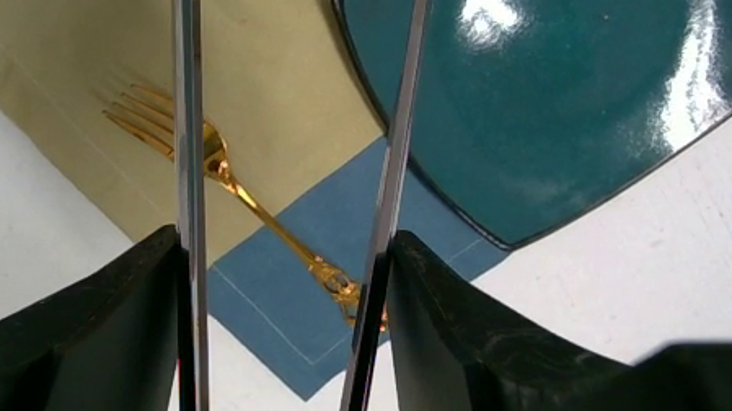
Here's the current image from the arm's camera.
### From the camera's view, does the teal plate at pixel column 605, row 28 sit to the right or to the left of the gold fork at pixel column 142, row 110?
right

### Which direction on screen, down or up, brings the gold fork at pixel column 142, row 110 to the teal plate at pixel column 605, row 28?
up

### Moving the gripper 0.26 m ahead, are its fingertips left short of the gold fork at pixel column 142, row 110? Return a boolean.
false

